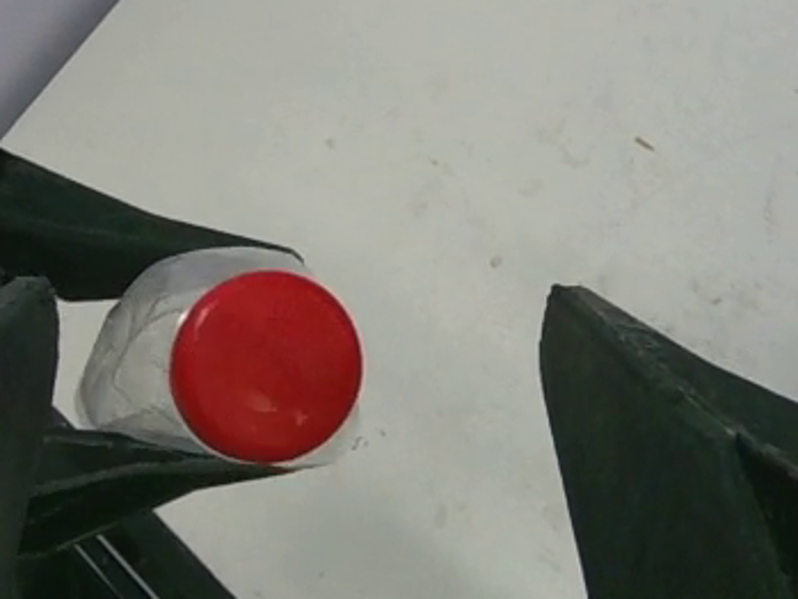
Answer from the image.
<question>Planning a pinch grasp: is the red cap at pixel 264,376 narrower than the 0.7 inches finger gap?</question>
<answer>no</answer>
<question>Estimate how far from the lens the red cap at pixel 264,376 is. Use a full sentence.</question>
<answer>Relative to the camera, the red cap at pixel 264,376 sits at a depth of 16.0 centimeters.</answer>
